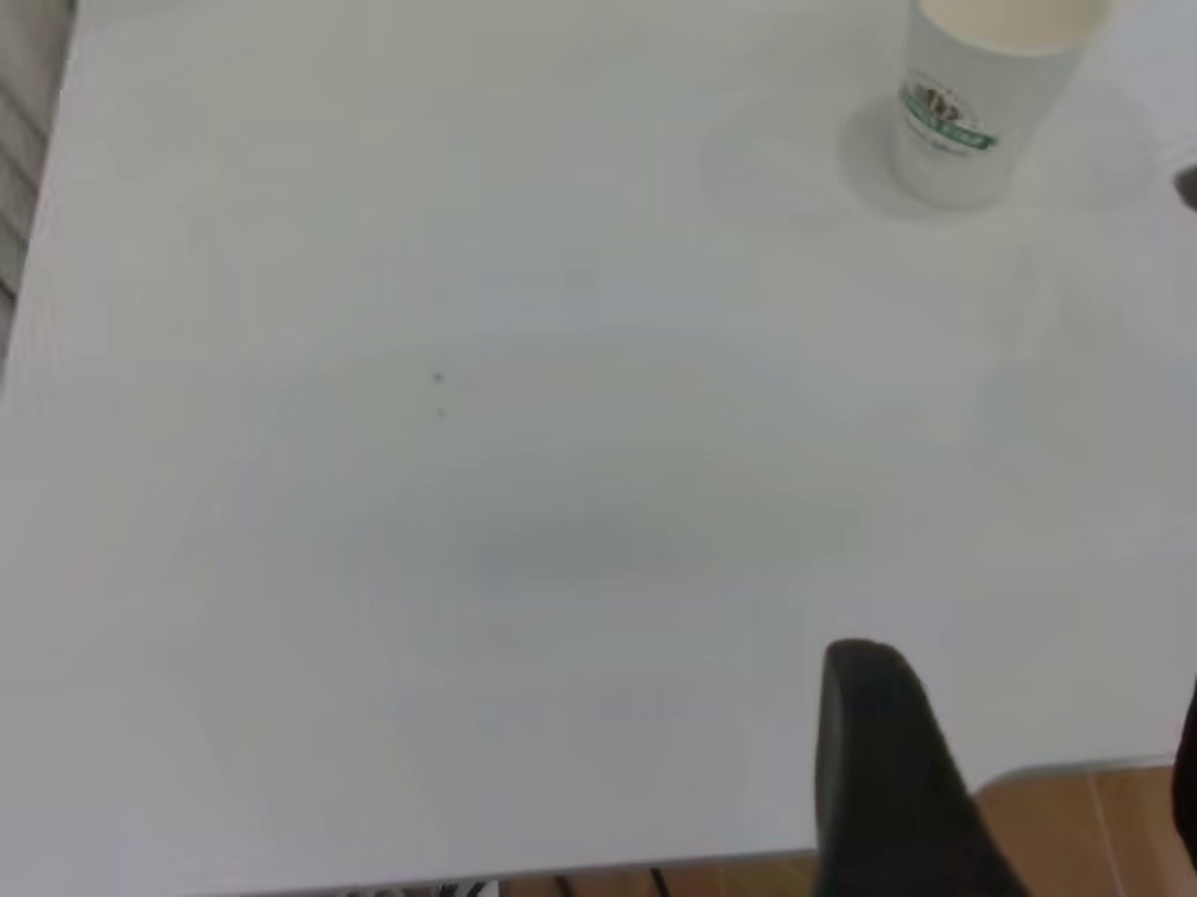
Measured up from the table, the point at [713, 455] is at 0.0cm.
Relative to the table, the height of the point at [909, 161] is 2.3cm.
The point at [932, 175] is 2.3cm above the table.
